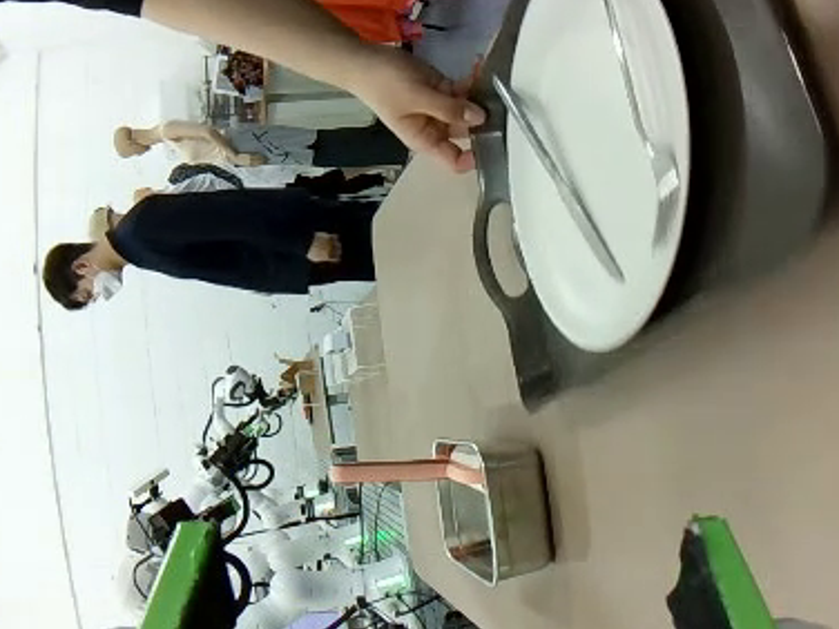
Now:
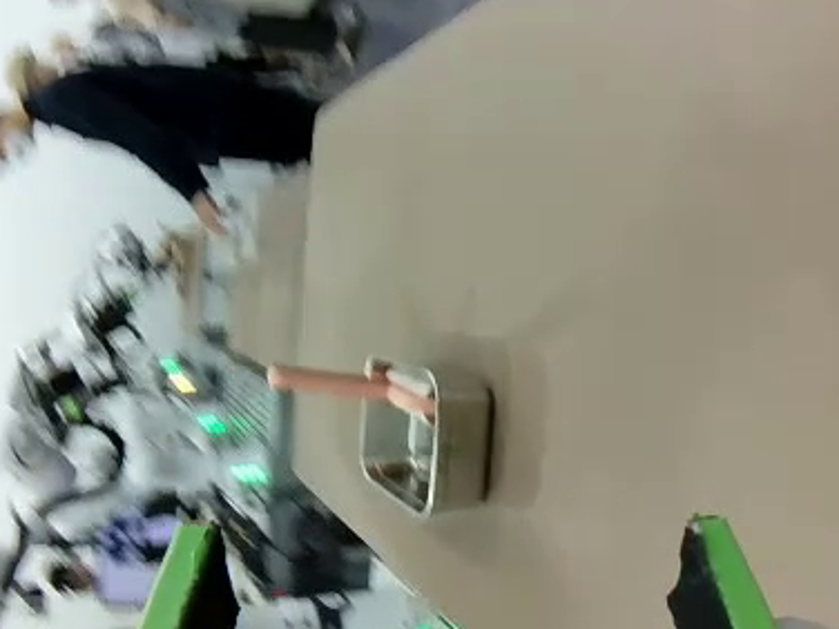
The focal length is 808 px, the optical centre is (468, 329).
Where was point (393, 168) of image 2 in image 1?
[434, 258]
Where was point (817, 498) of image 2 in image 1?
[816, 501]
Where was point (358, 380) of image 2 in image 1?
[424, 463]
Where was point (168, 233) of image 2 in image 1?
[289, 366]
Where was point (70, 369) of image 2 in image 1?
[178, 501]
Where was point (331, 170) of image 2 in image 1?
[390, 269]
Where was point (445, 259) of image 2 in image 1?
[486, 336]
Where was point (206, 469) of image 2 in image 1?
[353, 585]
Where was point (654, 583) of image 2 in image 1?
hidden
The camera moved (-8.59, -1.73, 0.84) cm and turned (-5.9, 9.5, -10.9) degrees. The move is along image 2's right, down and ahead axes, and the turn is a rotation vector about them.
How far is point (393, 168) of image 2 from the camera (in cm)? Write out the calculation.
In image 1: (434, 258)
Lens distortion: small
Without the rotation = (434, 258) rotated by (5.9, -9.5, 10.9) degrees = (320, 153)
Parallax in x = 320 - 393 = -73 px
Pixels from centre = 320 - 468 = -148 px
Depth = (focal length * move right - pixels from centre * move ahead) / parallax = (808 * (-8.59) - (-148) * 0.84) / (-73) = (-6940.72 - (-124.32)) / (-73) = -6816.4 / (-73) = 93.4 cm
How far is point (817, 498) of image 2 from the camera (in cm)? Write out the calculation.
In image 1: (816, 501)
Lens distortion: too large to triangulate
Depth: about 37.4 cm
